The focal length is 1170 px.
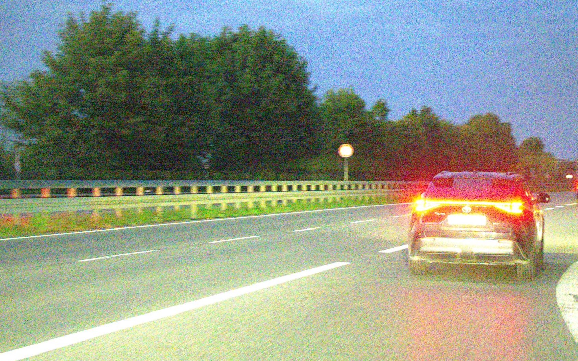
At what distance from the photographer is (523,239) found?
52.5ft

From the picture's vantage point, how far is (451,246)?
16.3m

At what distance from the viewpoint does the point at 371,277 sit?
16.6 m

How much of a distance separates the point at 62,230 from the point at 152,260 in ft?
24.0

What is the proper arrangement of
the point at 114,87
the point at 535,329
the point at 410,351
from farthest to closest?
1. the point at 114,87
2. the point at 535,329
3. the point at 410,351

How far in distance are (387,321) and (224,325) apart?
174 centimetres

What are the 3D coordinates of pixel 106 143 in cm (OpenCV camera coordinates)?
(-1075, -216, 6916)

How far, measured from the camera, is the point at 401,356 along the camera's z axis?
9.64 metres

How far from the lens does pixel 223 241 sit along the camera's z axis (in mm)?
23115

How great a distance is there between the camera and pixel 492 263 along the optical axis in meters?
16.5

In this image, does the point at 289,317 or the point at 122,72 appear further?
the point at 122,72

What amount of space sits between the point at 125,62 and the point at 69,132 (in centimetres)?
544

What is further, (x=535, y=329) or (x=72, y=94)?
(x=72, y=94)

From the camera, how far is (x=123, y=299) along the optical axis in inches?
515

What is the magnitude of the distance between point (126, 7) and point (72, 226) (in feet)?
154

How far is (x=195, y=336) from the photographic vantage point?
10.5 m

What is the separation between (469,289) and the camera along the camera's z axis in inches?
598

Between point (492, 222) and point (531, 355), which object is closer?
point (531, 355)

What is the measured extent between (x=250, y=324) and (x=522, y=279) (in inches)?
257

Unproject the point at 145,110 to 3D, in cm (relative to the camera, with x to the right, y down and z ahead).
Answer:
(-859, -419, 7009)

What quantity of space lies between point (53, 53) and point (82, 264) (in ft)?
188

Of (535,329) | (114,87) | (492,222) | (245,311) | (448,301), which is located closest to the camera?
(535,329)

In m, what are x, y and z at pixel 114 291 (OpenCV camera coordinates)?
(-2.07, 1.31, 13.92)
